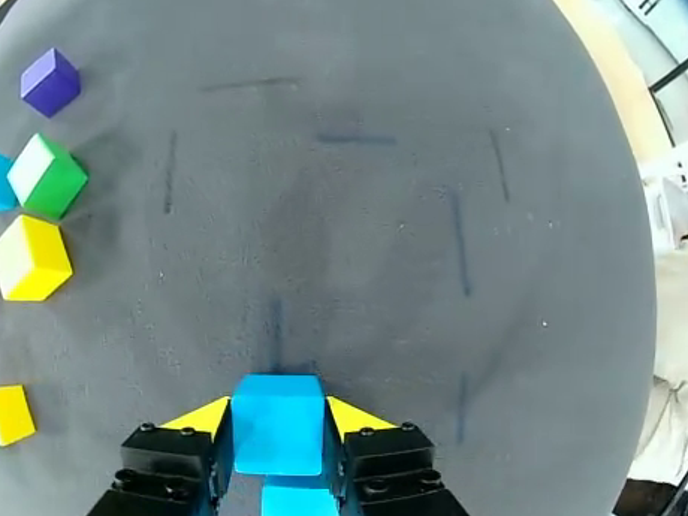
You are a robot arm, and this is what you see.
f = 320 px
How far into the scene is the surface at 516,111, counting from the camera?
Approximately 5.9 inches

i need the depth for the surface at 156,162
Approximately 4.9 inches

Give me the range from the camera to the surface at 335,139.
Approximately 5.3 inches

